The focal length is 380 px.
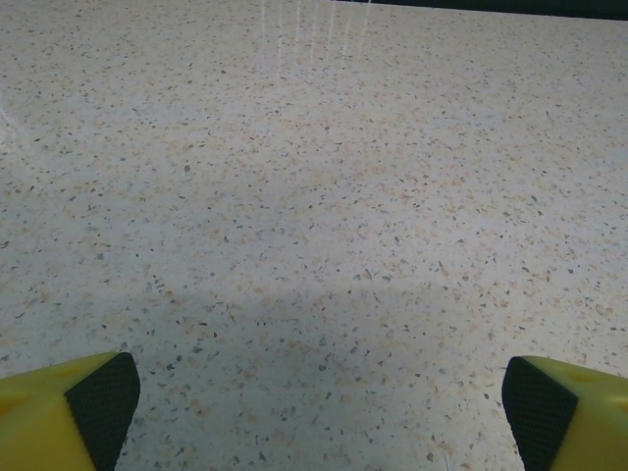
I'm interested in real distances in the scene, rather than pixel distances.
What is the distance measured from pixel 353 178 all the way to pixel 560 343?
0.137 meters

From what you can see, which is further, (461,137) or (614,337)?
(461,137)

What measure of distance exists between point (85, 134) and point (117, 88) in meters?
0.051

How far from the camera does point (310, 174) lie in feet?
0.754

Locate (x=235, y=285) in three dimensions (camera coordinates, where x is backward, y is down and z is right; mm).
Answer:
(-181, 24, -37)

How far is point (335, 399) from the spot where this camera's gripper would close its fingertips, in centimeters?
6.9

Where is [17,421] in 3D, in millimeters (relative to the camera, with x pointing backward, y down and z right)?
(-61, 30, -48)

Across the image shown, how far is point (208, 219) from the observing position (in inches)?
7.99

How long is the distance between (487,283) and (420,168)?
0.085 meters

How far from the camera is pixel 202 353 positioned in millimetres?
160

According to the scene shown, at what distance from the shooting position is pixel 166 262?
0.185 m

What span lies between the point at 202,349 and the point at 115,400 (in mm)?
78

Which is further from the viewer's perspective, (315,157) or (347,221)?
(315,157)

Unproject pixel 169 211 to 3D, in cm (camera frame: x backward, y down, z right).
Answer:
(-20.4, -1.3, -7.7)

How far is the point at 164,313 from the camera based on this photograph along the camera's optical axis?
0.556 ft

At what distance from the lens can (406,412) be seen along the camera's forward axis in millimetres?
153

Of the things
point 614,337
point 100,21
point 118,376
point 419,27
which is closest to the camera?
point 118,376

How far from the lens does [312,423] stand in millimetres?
148

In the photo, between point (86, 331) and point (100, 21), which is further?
point (100, 21)

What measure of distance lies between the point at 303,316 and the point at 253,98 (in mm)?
169

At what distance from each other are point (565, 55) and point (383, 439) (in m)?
0.388

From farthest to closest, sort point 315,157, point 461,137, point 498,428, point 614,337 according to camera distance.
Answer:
point 461,137, point 315,157, point 614,337, point 498,428

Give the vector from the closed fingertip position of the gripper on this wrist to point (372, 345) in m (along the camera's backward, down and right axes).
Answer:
(-0.076, 0.015, 0.025)

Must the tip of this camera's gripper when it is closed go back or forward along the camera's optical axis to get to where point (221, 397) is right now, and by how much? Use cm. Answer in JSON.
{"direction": "forward", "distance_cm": 5.7}

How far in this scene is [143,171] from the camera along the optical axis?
8.64 inches

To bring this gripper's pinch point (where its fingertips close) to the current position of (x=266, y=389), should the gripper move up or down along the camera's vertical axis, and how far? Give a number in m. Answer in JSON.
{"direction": "down", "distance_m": 0.028}

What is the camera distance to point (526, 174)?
9.79 inches
